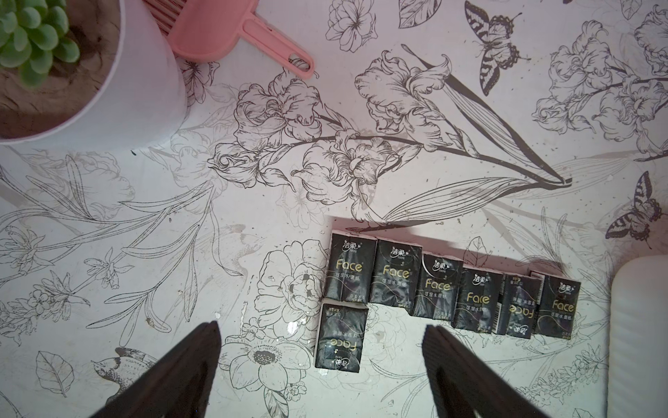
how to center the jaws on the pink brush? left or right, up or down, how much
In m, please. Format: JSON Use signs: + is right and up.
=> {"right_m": -0.118, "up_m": 0.130}
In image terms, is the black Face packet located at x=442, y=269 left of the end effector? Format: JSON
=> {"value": false}
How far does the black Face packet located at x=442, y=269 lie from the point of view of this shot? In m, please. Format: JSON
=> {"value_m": 0.243}
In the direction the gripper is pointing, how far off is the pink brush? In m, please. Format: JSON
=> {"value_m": 0.216}
